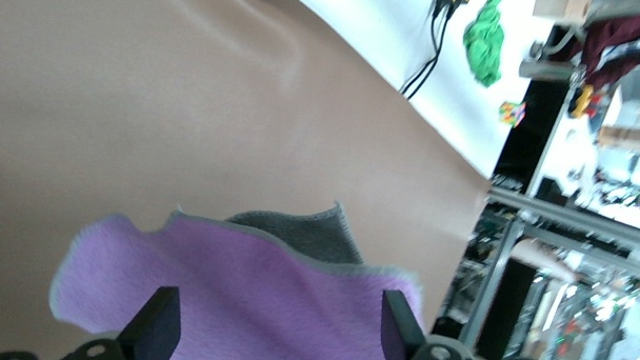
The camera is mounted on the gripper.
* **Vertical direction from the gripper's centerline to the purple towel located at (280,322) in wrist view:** down
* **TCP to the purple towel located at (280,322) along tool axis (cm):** 1.9
